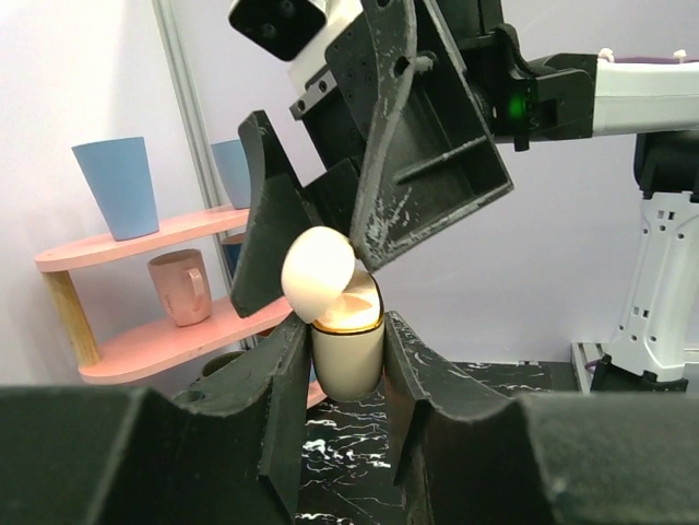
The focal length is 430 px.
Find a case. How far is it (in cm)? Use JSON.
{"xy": [347, 352], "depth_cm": 11.9}
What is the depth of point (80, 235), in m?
0.691
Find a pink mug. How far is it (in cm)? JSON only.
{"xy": [180, 287], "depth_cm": 65.6}
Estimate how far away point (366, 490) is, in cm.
56.0
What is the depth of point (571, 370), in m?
0.756
